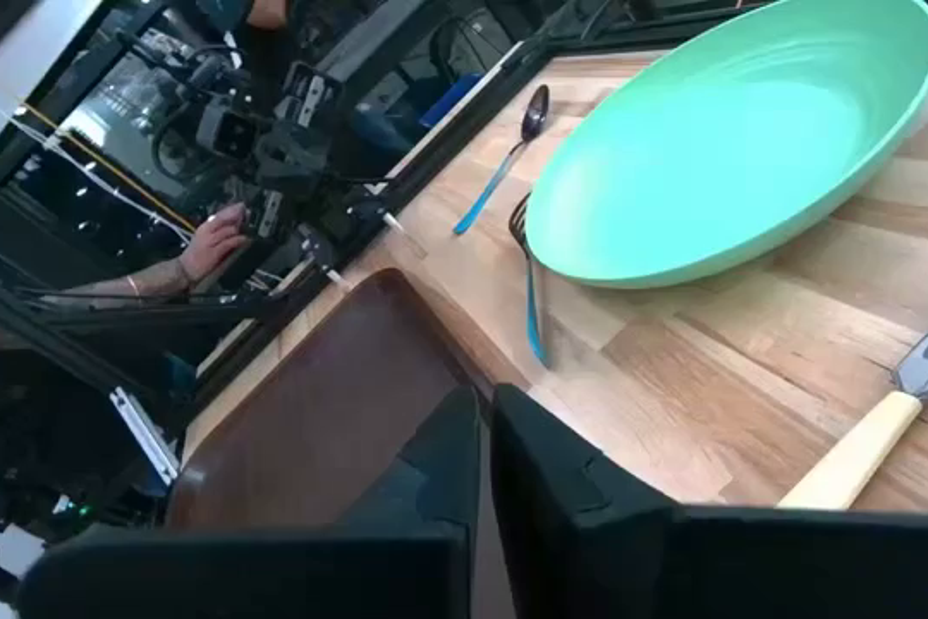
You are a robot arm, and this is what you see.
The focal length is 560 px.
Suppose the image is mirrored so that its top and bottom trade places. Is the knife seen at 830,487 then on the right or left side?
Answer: Right.
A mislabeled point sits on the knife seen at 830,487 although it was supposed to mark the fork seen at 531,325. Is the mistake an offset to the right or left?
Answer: Right.
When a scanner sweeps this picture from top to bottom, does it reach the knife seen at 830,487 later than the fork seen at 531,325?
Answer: Yes.
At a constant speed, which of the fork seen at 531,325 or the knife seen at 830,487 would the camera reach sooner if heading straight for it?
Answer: The knife.
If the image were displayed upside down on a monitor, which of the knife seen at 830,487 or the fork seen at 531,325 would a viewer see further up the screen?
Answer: The knife.
